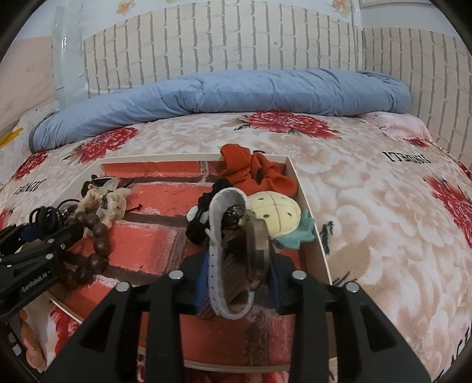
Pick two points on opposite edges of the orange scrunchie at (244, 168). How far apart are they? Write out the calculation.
Real size ≈ 8.9 cm
Edges: (221, 153), (291, 197)
Apparent size = √((291 - 221)² + (197 - 153)²) = 83 px
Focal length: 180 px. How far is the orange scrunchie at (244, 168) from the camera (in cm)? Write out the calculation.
Distance from the camera = focal length · real size / apparent size = 180 · 8.9 / 83 = 19.3 cm
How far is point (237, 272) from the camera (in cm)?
12.4
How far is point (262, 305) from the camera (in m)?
0.118
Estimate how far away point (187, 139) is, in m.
0.379
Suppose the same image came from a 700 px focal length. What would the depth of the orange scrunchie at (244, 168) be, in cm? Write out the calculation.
Distance from the camera = focal length · real size / apparent size = 700 · 8.9 / 83 = 75.1 cm
